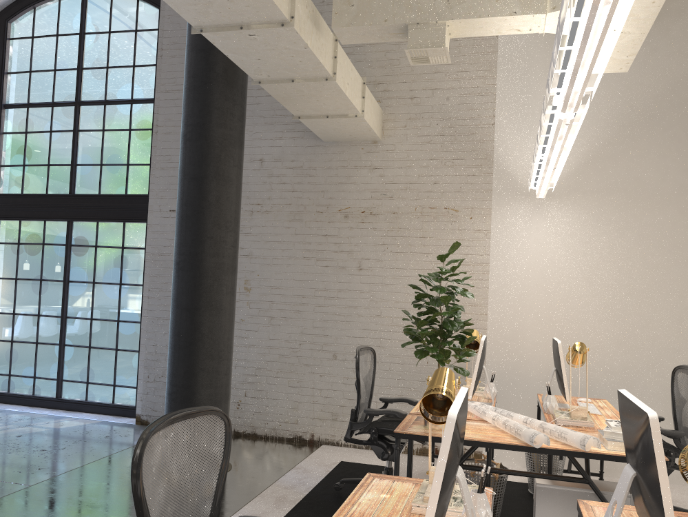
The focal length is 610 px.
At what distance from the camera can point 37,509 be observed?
156 inches

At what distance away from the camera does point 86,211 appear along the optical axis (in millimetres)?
7138

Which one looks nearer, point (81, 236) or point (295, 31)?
point (295, 31)

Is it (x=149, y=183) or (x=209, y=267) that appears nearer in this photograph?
(x=209, y=267)

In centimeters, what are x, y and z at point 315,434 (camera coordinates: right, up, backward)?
(-28, -173, -599)

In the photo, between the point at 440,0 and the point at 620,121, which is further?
the point at 620,121

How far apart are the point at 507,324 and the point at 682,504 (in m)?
1.93

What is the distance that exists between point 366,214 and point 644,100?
2.69 m

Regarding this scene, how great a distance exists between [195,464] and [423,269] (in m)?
4.02

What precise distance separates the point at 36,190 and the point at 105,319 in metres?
1.84

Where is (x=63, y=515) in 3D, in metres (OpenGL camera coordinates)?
(-1.78, -1.63, -3.87)

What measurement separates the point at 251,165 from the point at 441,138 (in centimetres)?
196

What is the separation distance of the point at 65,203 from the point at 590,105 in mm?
5812

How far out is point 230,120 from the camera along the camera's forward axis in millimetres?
5004

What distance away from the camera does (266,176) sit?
6304mm

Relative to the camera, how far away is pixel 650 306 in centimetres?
529

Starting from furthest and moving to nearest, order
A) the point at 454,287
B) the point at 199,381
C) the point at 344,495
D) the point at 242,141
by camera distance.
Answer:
1. the point at 242,141
2. the point at 199,381
3. the point at 344,495
4. the point at 454,287

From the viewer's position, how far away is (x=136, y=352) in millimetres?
6919

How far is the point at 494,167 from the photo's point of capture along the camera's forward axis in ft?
18.8

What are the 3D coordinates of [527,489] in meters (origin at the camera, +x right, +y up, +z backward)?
(1.46, -1.84, -4.84)

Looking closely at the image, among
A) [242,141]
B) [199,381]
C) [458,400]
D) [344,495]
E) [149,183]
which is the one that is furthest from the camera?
[149,183]

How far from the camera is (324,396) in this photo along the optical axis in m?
5.99

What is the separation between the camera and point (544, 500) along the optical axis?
340 centimetres
